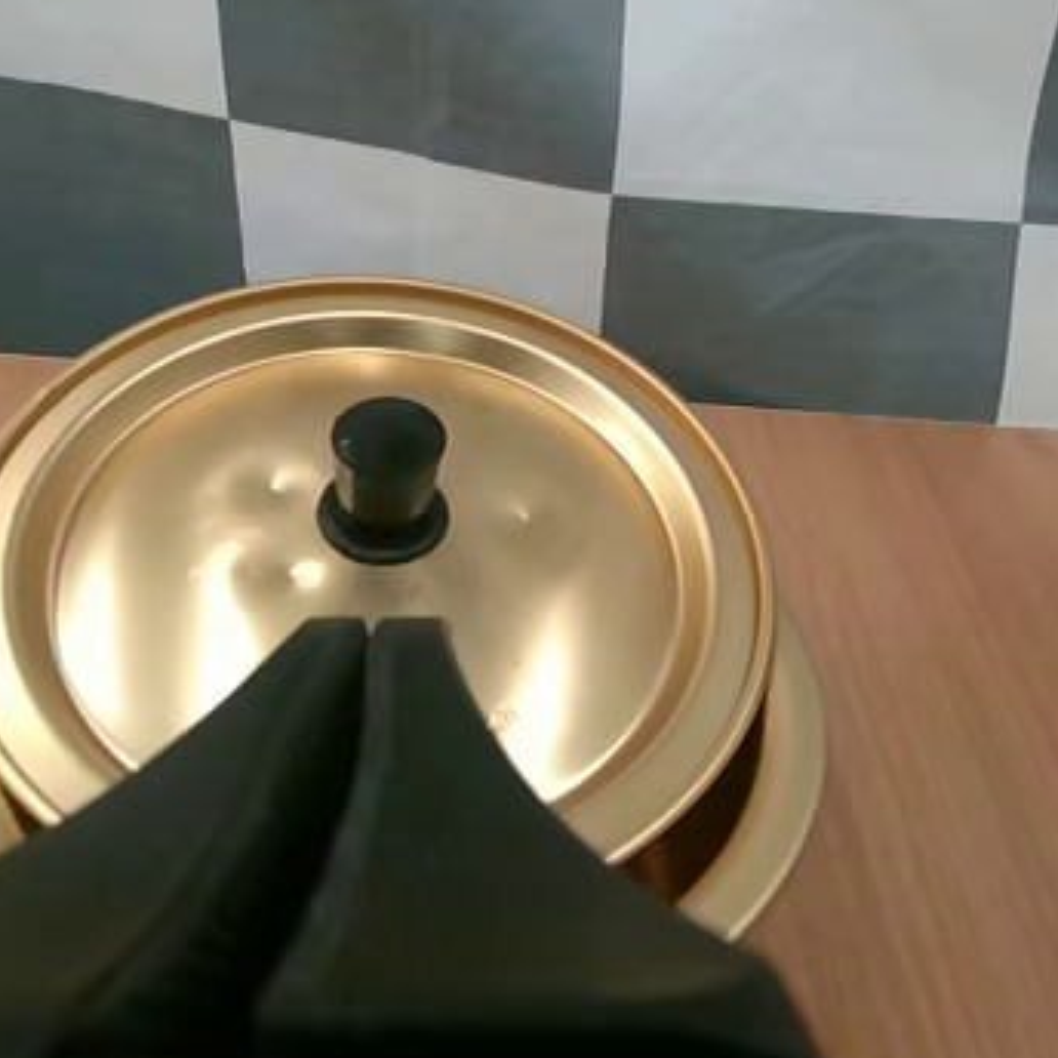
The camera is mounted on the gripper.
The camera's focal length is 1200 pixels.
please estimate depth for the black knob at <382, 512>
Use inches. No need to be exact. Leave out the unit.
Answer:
9
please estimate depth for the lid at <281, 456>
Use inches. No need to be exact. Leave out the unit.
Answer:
11
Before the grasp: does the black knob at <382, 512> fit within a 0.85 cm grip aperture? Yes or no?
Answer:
No.
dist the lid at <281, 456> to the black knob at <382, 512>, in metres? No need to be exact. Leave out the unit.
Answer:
0.04
